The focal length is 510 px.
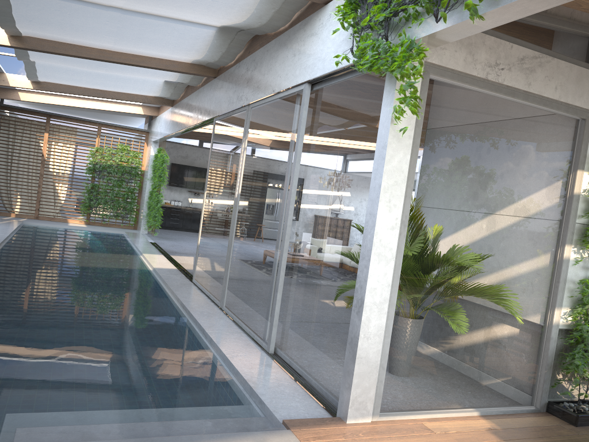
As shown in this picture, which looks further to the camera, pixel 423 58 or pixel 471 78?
pixel 471 78

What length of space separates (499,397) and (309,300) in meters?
1.80

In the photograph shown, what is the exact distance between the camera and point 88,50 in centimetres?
777

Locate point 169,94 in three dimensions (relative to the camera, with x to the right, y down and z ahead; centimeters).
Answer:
(-280, -284, 1147)

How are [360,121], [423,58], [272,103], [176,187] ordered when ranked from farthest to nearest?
[176,187], [272,103], [360,121], [423,58]

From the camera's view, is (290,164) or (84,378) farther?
(290,164)

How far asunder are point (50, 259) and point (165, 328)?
4395 mm

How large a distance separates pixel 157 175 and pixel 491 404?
1141 centimetres

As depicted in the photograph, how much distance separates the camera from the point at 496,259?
4.16 m

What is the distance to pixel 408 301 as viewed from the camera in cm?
385

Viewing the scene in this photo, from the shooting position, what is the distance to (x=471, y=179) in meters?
3.99

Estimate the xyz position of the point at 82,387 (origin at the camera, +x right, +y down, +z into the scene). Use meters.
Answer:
(-1.60, 1.26, 3.85)

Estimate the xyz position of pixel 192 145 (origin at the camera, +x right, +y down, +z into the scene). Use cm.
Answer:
(-362, -270, 1818)

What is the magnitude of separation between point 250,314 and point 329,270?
1.74 meters

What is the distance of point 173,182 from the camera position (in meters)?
17.7

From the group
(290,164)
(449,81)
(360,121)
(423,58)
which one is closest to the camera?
(423,58)

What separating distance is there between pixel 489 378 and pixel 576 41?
9.59 ft

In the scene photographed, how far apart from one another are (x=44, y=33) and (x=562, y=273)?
23.1 ft

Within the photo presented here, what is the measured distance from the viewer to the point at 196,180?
17990 millimetres

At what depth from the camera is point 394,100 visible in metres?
3.37

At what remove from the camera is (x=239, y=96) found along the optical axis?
7.12 metres

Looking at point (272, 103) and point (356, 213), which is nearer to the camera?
point (356, 213)

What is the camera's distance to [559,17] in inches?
163
